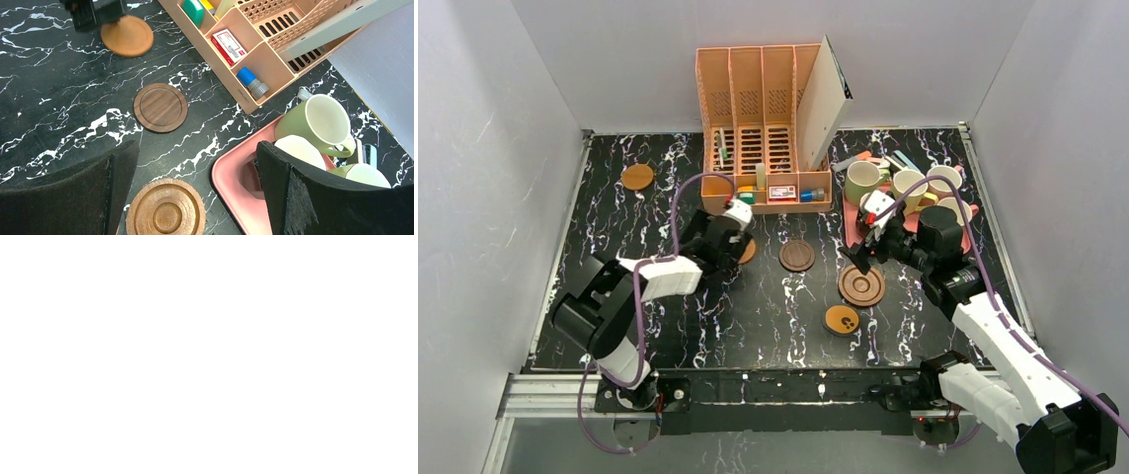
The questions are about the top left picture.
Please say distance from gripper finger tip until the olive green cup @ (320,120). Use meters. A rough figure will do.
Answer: Approximately 0.27 meters.
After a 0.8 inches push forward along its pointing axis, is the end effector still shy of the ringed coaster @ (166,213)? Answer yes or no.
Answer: no
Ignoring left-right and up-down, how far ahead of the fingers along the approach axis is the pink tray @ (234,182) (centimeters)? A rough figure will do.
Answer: Close to 6 centimeters.
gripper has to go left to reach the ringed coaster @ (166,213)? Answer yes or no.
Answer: yes
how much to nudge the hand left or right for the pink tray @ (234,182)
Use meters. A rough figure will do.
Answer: It's 0.05 meters to the right.
